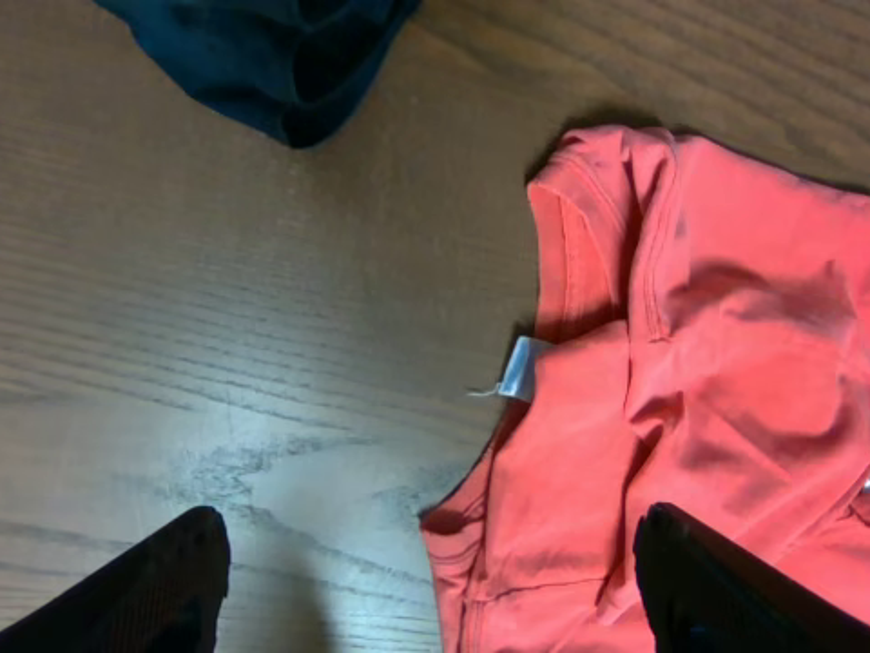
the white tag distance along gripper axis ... 18.4 centimetres
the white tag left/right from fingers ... 4.2 centimetres to the right
